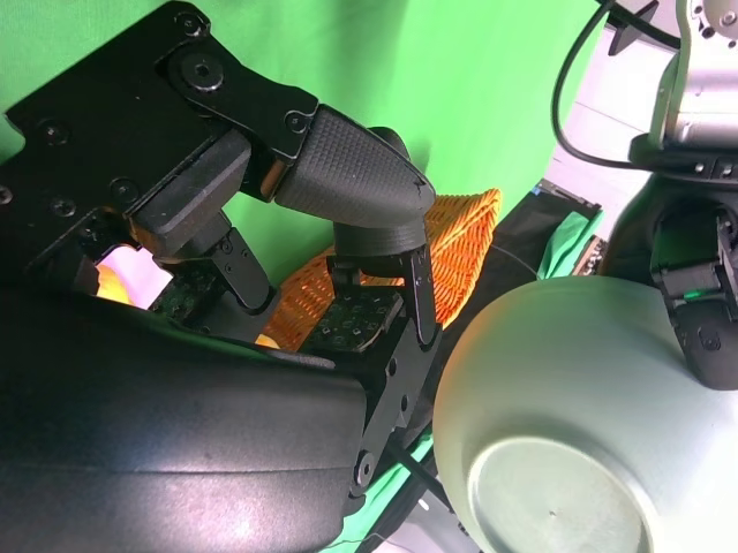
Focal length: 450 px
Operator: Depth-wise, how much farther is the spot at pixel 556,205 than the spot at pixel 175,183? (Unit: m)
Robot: 1.089 metres.
